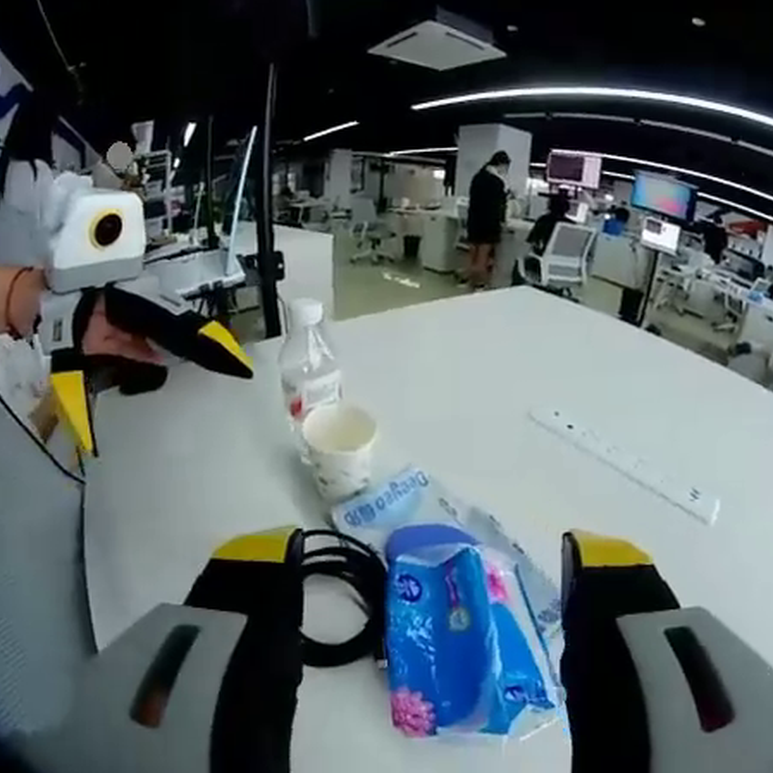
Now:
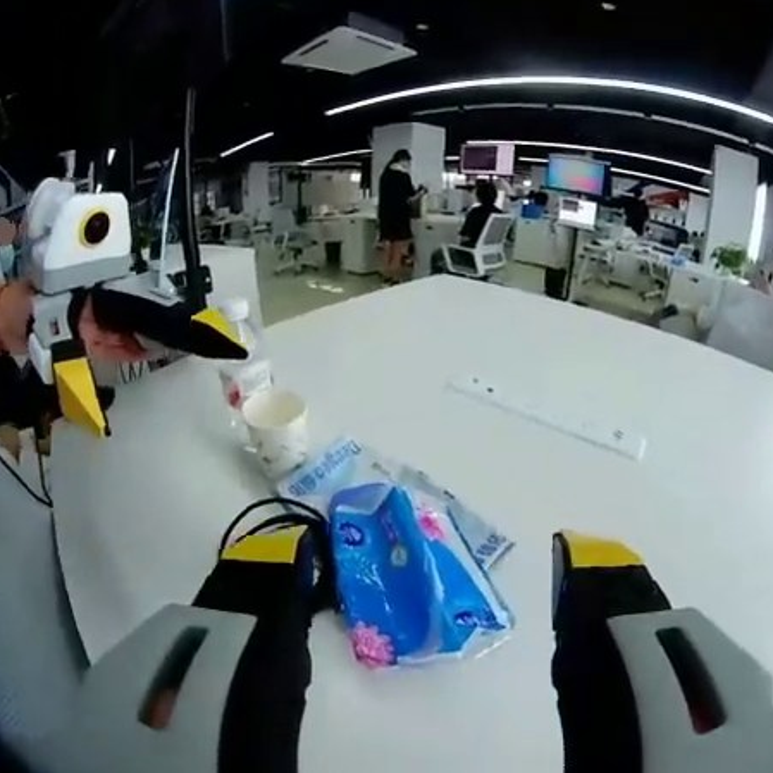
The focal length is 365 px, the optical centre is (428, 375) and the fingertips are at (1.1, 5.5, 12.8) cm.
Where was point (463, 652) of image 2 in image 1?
[509, 733]
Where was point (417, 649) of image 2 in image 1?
[460, 722]
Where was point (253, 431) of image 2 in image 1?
[312, 451]
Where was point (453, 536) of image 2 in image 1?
[517, 598]
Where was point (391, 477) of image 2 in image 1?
[458, 519]
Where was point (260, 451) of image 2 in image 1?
[317, 470]
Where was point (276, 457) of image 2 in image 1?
[334, 479]
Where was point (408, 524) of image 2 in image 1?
[475, 586]
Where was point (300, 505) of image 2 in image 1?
[356, 542]
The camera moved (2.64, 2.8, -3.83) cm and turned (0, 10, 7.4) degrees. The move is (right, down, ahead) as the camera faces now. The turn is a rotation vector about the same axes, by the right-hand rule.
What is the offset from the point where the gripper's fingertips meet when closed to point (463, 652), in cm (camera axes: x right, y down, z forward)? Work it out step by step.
In image 1: (509, 733)
Lens distortion: too large to triangulate
Estimated depth ≈ 16.5 cm
Right of the camera ≈ 2.0 cm
Down from the camera ≈ 16.0 cm
From the fingertips = (right, down, depth) - fingertips = (2.0, 16.0, 16.5) - (1.1, 5.5, 12.8) = (0.9, 10.5, 3.7) cm
If I closed now, would that point be between the fingertips? no
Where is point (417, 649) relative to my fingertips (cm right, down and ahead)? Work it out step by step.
In image 1: (460, 722)
Lens distortion: too large to triangulate
Estimated depth ≈ 17.9 cm
Right of the camera ≈ -0.7 cm
Down from the camera ≈ 17.0 cm
From the fingertips = (right, down, depth) - fingertips = (-0.7, 17.0, 17.9) - (1.1, 5.5, 12.8) = (-1.8, 11.5, 5.1) cm
If I closed now, would that point be between the fingertips? no
